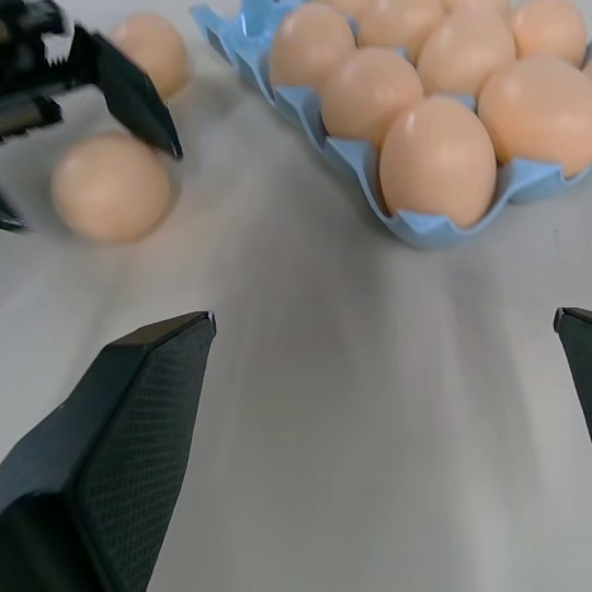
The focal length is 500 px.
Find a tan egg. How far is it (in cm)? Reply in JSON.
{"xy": [111, 179], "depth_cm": 18.1}
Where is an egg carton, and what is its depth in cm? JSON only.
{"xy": [240, 38], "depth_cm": 25.9}
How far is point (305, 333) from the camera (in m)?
0.17
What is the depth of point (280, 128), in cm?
25.6
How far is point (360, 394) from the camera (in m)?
0.15
